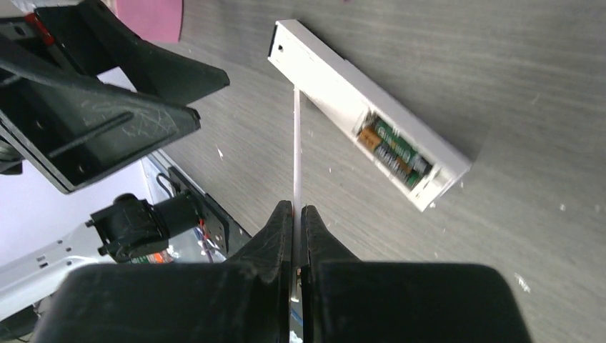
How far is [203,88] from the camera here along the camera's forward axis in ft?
0.856

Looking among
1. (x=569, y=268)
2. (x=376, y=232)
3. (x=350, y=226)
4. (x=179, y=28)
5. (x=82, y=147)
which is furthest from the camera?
(x=179, y=28)

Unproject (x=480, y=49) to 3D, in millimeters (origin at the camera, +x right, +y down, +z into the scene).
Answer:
(82, -58, 143)

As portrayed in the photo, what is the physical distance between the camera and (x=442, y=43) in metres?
0.155

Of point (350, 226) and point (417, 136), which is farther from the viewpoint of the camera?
point (350, 226)

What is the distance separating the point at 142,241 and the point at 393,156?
0.404 m

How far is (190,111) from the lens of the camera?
0.176 meters

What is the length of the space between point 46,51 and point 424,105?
249 millimetres

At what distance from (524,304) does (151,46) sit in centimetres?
31.0

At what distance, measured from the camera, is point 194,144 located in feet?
1.516

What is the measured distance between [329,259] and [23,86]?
18.5 centimetres

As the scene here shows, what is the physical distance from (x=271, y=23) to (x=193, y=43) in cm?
15.2

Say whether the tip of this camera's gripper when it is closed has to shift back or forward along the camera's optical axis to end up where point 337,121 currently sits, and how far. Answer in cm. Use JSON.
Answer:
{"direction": "forward", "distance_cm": 4.6}

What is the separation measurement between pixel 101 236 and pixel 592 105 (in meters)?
0.510

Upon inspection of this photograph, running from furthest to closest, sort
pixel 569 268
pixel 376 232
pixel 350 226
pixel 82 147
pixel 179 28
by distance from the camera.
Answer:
pixel 179 28 → pixel 350 226 → pixel 376 232 → pixel 82 147 → pixel 569 268

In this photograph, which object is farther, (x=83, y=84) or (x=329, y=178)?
(x=329, y=178)

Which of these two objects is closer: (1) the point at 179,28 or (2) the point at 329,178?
(2) the point at 329,178

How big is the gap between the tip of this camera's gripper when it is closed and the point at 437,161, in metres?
0.074

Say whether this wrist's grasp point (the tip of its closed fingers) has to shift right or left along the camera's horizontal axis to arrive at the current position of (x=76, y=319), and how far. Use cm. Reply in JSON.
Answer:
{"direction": "left", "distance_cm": 1.9}

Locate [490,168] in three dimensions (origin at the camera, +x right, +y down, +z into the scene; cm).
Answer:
(9.6, -0.2, 15.9)

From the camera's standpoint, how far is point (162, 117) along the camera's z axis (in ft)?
0.572

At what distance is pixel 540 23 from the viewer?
124 mm

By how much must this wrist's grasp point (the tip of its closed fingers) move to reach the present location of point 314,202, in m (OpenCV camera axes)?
(0.012, 0.011, 0.134)

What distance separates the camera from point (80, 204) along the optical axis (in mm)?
701

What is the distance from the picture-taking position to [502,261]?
17.1cm

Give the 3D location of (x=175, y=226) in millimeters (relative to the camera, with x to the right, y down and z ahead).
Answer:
(-205, 85, 489)

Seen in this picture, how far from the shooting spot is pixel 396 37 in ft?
0.563
